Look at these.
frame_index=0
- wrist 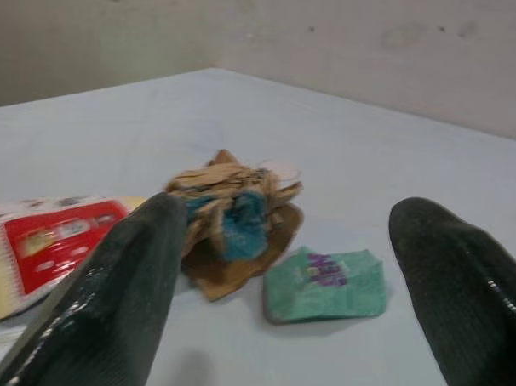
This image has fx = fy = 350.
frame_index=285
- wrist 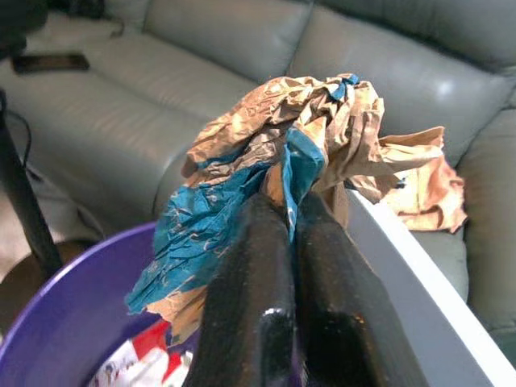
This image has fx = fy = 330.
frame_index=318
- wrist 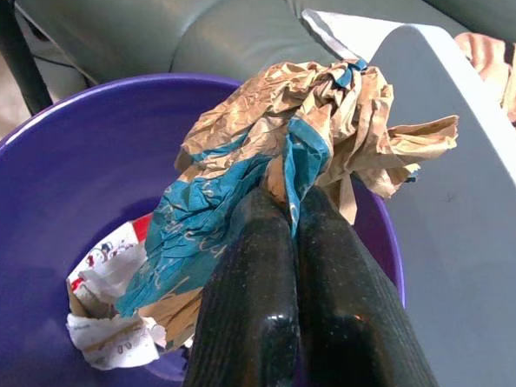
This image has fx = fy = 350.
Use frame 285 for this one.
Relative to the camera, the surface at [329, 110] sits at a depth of 10.6 cm.
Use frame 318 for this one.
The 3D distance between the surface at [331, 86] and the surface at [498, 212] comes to 18.8 cm.
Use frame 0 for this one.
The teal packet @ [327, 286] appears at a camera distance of 22.4 cm.
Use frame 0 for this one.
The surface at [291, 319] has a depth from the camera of 20.8 cm.
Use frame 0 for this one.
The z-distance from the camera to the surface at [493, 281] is 6.2 cm.
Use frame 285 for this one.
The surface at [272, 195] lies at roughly 9.7 cm from the camera.
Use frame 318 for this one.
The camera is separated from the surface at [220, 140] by 13.5 cm.
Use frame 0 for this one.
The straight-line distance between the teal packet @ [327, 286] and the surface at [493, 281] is 16.8 cm.
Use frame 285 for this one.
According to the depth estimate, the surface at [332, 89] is 11.1 cm from the camera.
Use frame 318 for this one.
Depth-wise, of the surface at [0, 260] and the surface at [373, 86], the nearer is the surface at [373, 86].
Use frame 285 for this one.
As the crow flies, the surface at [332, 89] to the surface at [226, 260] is 7.4 cm.
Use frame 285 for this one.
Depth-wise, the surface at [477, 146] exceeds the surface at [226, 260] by 72.8 cm.
